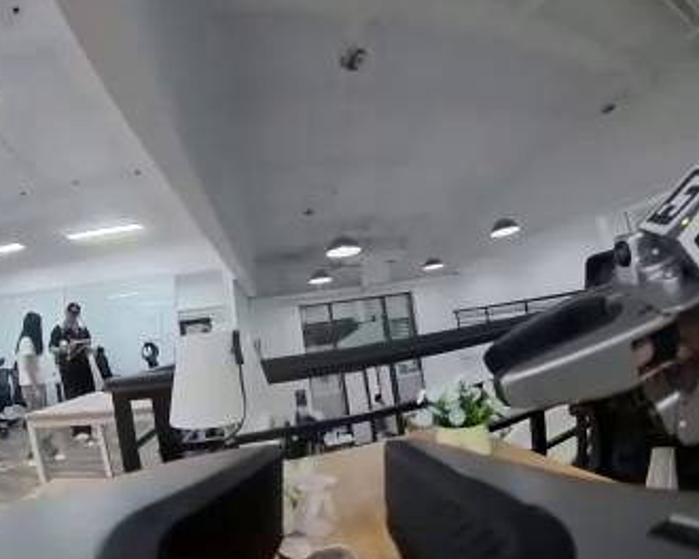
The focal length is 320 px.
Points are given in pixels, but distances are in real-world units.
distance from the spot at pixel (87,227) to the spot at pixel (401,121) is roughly 16.1 ft
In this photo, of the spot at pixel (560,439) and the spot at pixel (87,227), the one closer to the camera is the spot at pixel (560,439).
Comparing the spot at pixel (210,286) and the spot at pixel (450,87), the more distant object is the spot at pixel (210,286).
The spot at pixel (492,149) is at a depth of 14.5 ft.
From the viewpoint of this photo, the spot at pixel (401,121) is 12.2 ft away.
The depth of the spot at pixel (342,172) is 15.3 ft.
